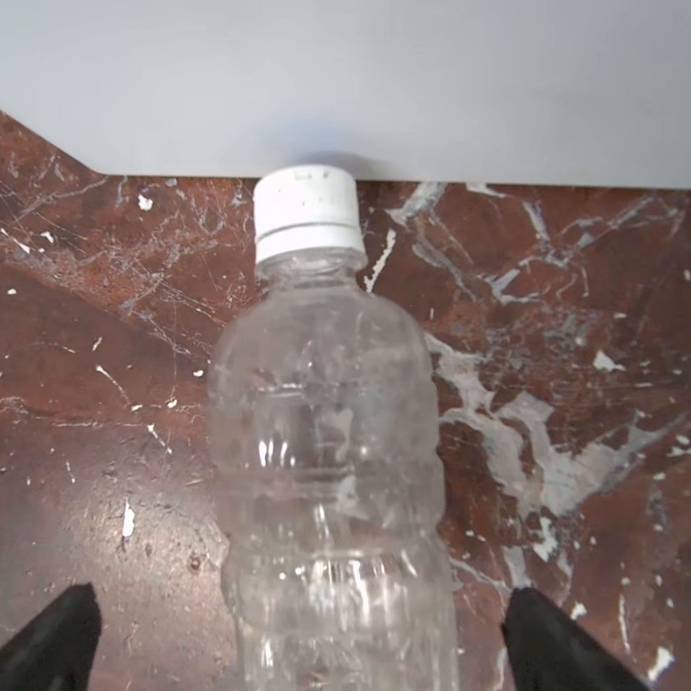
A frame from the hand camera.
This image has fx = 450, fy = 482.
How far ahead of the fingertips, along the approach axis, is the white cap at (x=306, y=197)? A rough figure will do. About 2 inches
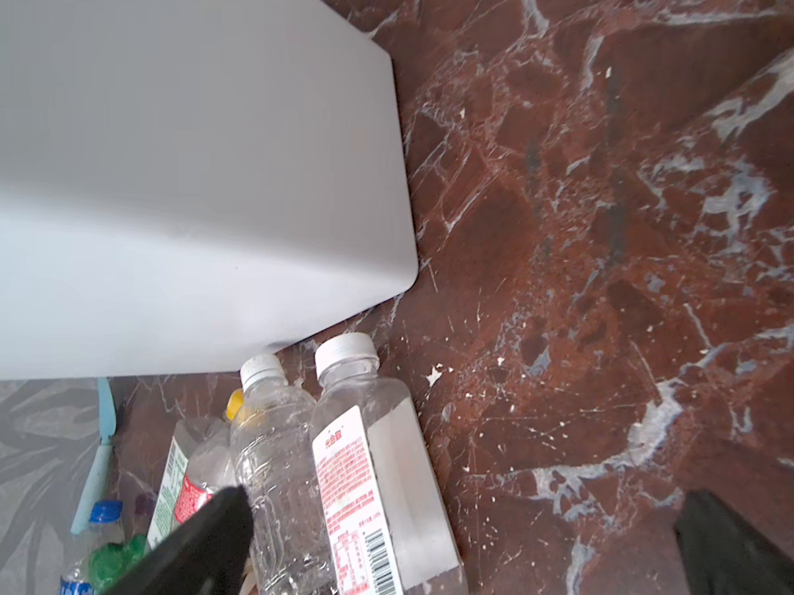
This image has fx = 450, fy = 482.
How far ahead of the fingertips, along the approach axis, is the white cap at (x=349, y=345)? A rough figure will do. About 7 inches
